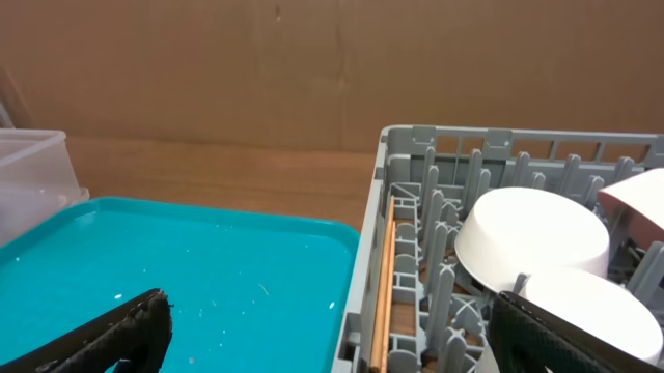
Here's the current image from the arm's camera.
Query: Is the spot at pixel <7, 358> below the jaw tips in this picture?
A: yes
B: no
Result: A
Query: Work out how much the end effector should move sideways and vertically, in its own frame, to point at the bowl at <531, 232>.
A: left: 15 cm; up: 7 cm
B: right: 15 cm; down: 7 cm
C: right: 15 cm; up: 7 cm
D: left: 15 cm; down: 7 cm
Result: B
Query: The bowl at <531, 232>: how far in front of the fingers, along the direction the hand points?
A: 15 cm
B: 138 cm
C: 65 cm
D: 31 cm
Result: A
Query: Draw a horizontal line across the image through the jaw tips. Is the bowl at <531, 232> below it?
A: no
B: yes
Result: A
